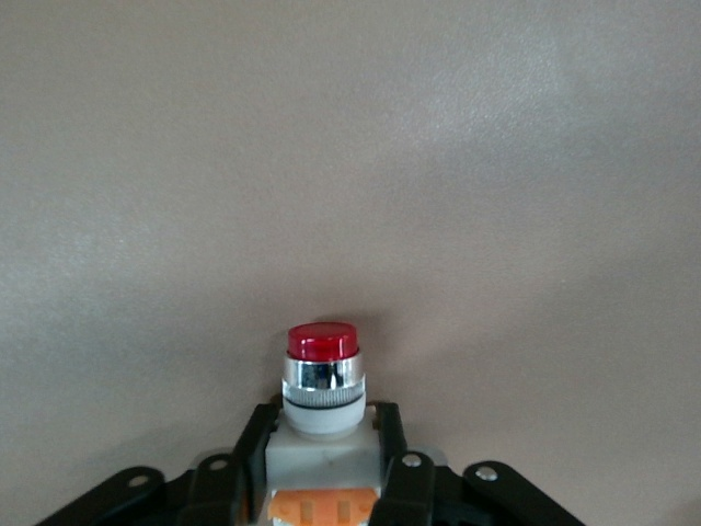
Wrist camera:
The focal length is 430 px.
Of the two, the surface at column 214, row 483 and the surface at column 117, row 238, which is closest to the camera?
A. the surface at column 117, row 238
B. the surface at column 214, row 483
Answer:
B
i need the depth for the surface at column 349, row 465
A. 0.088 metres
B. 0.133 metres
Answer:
B
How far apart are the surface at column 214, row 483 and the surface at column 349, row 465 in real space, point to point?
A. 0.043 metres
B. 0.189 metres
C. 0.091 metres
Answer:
A
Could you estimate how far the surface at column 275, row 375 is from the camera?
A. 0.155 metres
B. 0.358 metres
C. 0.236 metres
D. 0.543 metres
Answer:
A
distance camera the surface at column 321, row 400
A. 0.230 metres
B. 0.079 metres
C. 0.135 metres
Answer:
C
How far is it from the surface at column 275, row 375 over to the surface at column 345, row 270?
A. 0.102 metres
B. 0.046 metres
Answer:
B
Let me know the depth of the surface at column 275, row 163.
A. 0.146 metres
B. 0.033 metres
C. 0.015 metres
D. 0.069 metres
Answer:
A
